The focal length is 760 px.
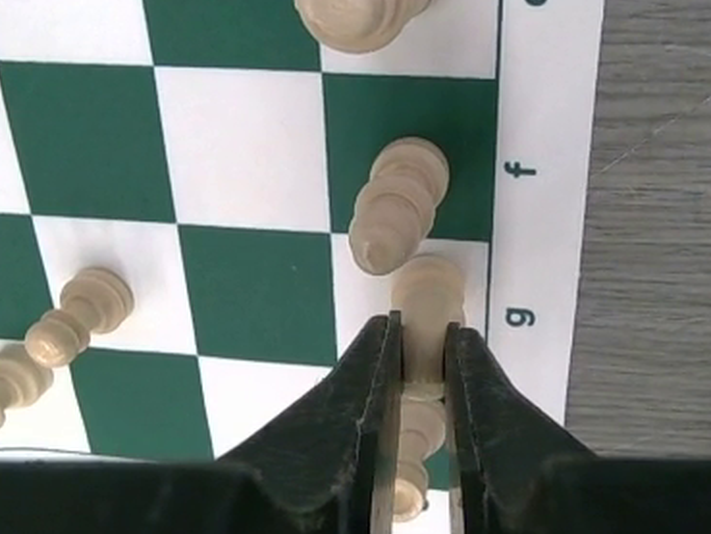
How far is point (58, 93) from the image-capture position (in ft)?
0.57

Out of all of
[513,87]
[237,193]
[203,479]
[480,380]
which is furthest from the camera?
[237,193]

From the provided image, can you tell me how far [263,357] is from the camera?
19.5 centimetres

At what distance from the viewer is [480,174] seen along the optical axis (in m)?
0.16

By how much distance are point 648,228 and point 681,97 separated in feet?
0.10

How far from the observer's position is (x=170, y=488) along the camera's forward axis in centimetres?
3.5

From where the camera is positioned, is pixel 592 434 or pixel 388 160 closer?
pixel 388 160

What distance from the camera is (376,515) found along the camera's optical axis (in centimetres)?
9.2

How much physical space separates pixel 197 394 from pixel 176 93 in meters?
0.08

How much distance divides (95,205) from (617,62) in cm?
12.3

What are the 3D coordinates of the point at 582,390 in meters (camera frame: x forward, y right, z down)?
(0.182, 0.056, 0.030)

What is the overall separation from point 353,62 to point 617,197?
0.06m

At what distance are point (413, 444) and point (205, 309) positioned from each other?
6.1cm

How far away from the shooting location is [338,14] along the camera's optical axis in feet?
0.33

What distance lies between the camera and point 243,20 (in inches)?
6.17

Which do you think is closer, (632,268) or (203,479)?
(203,479)

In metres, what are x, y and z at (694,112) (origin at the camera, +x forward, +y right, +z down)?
(0.146, 0.069, -0.031)

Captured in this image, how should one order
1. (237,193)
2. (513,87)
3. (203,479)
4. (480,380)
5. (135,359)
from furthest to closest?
1. (135,359)
2. (237,193)
3. (513,87)
4. (480,380)
5. (203,479)

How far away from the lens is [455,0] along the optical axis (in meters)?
0.15

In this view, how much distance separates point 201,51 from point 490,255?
0.08 meters

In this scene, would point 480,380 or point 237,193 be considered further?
point 237,193

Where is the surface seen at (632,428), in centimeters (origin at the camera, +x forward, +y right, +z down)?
(18.4, 7.0, 4.1)

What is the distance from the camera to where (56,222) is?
189mm
